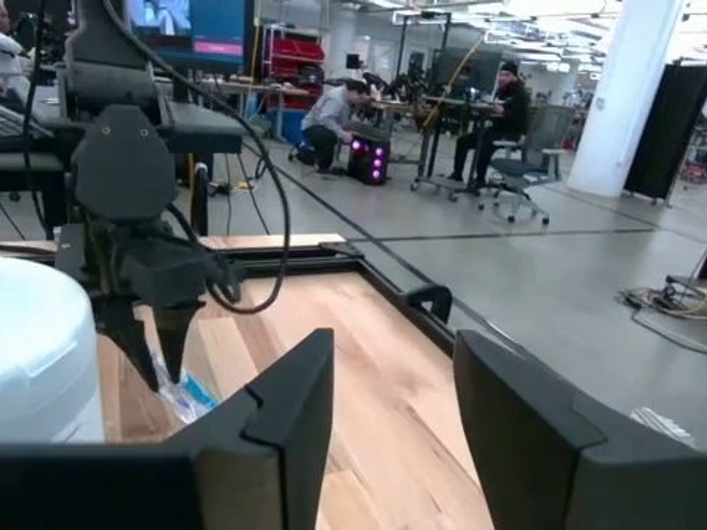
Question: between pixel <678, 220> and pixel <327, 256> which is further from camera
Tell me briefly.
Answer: Depth comparison of pixel <678, 220> and pixel <327, 256>: the farther is pixel <678, 220>.

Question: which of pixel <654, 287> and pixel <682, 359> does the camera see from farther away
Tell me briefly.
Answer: Of the pair pixel <654, 287> and pixel <682, 359>, the one farther out is pixel <654, 287>.

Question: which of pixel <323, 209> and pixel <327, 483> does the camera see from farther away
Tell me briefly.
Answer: Depth comparison of pixel <323, 209> and pixel <327, 483>: the farther is pixel <323, 209>.

